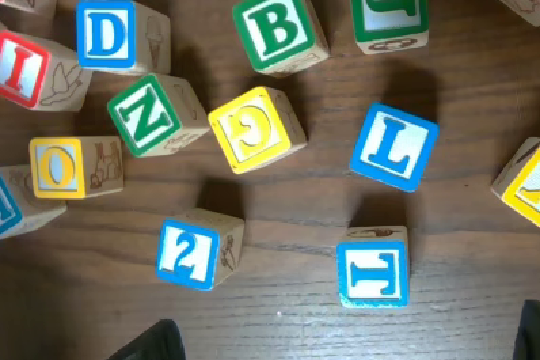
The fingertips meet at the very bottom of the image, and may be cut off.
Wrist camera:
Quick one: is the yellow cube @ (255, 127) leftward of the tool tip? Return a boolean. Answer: True
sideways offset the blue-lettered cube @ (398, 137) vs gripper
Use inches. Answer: Right 1.0 inches
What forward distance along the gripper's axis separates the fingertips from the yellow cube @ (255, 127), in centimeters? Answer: 11.4 centimeters
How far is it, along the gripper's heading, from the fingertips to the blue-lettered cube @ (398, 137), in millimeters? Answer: 102 millimeters
